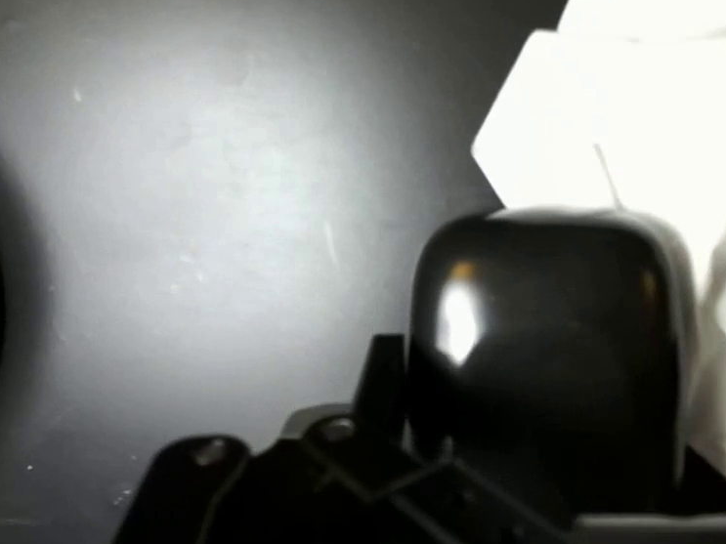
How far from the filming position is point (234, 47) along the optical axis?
0.590 ft

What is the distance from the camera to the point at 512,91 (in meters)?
0.163

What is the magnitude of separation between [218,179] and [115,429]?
2.90 inches

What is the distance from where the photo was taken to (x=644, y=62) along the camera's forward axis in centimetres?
14.7

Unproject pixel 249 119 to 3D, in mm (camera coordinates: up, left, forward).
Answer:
(37, 27, 181)

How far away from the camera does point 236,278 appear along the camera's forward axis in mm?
187

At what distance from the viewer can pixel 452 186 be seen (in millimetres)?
171

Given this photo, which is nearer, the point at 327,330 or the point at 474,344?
the point at 474,344

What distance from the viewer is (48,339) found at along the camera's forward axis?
0.662 ft

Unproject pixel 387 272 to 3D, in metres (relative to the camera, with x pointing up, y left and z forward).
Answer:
(0.000, -0.006, 0.178)

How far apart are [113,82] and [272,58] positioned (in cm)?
4.1

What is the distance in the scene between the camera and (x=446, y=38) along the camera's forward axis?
16.7 centimetres

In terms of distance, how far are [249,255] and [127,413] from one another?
5.6 cm

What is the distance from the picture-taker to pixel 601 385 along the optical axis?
0.129 m

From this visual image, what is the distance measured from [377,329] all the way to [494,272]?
0.166 ft

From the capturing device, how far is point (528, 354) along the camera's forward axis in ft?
0.438

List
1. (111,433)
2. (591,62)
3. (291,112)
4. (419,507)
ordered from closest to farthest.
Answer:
(419,507) < (591,62) < (291,112) < (111,433)

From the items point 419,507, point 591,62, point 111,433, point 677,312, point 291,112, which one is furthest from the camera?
point 111,433

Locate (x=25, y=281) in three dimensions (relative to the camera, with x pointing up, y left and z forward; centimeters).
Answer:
(-0.3, 8.7, 20.1)

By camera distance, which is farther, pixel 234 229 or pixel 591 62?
pixel 234 229

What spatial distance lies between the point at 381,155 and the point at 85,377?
0.326 feet

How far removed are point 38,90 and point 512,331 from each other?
0.446 ft

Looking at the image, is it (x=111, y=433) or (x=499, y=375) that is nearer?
(x=499, y=375)
